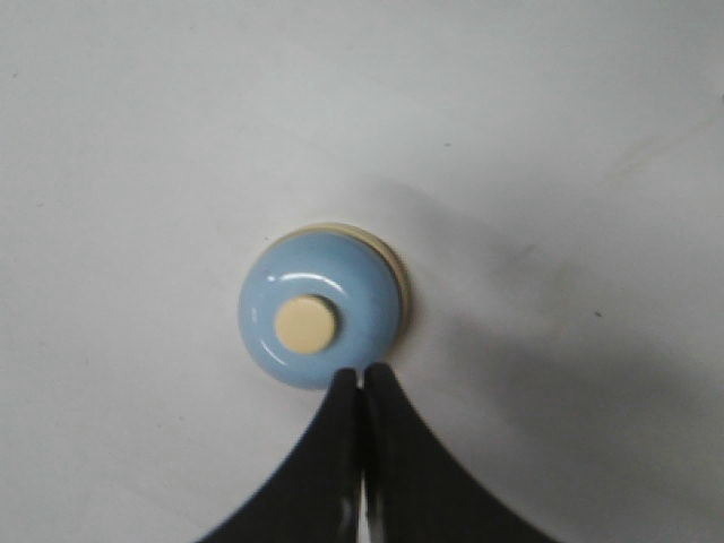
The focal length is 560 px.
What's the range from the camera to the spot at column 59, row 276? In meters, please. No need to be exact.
0.23
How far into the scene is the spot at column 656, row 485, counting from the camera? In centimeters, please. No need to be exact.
22
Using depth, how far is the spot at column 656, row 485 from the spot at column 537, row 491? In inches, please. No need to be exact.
2
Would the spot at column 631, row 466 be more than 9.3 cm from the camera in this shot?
yes
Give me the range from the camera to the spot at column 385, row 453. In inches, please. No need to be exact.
3
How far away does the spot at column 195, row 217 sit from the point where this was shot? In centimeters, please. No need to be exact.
22
